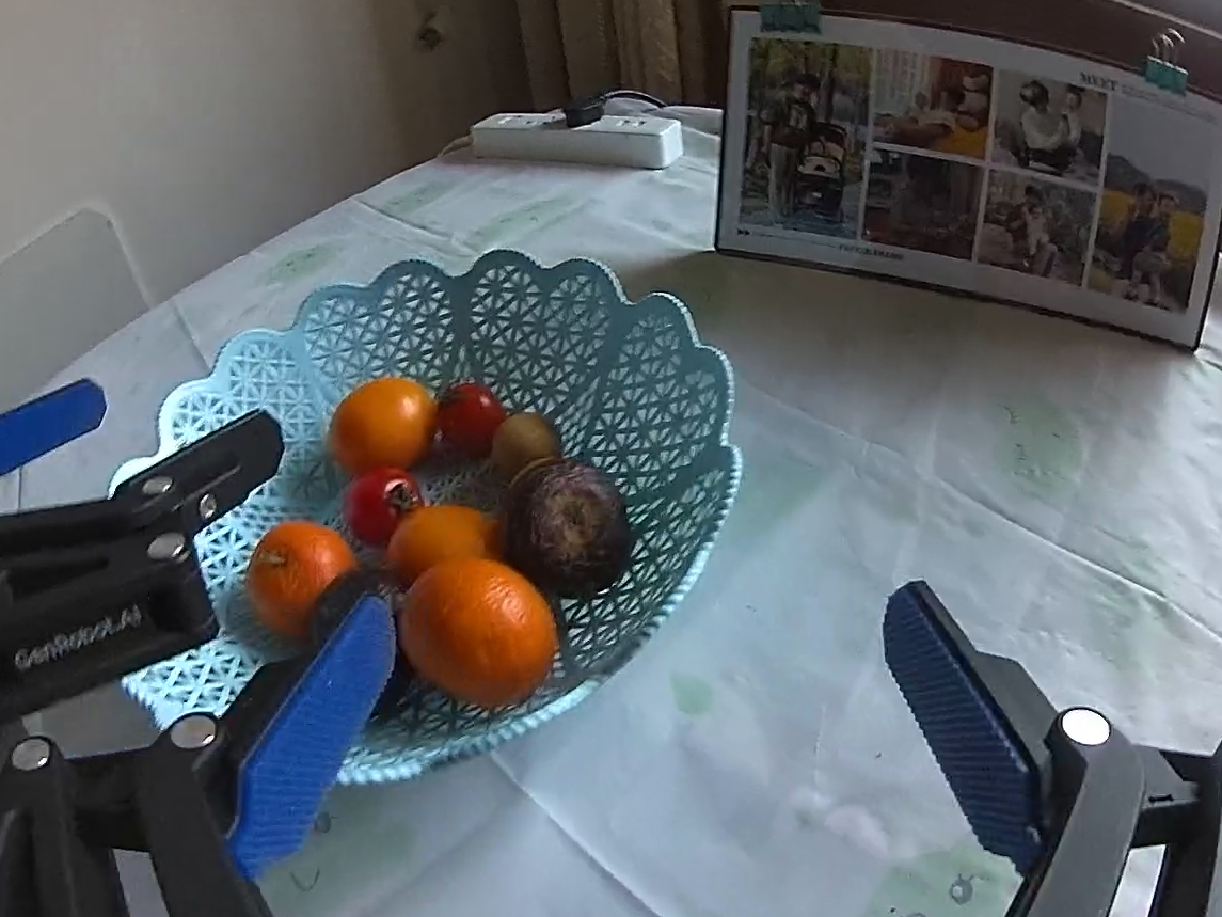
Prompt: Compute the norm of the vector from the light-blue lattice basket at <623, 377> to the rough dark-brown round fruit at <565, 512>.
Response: ~0.07 m.

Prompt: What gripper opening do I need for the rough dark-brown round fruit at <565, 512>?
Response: ~0.04 m.

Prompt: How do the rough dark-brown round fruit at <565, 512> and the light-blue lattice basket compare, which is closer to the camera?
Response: The rough dark-brown round fruit.

